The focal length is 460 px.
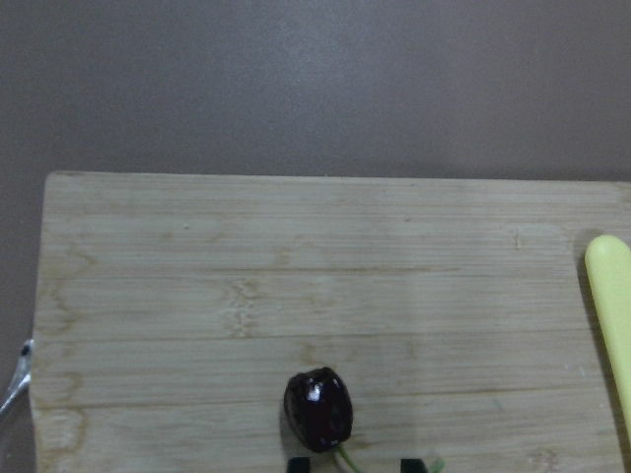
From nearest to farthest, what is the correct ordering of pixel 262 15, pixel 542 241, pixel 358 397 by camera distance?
pixel 358 397 → pixel 542 241 → pixel 262 15

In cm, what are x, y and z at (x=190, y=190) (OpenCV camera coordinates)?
(-4.9, -1.7, 17.7)

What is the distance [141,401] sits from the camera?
160 mm

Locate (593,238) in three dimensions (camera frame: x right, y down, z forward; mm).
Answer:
(118, 2, 194)

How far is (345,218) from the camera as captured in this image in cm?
18.2

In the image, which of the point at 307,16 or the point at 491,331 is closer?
the point at 491,331

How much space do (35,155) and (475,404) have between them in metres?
0.203

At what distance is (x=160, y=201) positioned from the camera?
0.174m

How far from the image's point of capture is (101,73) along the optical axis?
0.650ft

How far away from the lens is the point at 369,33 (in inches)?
8.62

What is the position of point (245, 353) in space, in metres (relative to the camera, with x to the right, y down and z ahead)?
(-0.026, 0.043, 0.167)

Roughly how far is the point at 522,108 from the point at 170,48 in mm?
168

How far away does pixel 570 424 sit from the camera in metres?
0.178

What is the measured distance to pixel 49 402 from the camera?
6.13 inches

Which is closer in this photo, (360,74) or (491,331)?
(491,331)

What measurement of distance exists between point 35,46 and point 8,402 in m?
0.146

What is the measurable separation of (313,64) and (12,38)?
0.131 metres

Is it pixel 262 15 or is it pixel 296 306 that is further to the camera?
pixel 262 15

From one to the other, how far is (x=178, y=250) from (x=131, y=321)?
0.030m

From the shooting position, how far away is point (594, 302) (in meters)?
0.187

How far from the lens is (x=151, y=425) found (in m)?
0.158

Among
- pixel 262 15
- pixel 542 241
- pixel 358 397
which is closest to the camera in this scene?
pixel 358 397

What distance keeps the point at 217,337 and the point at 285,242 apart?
0.043 m
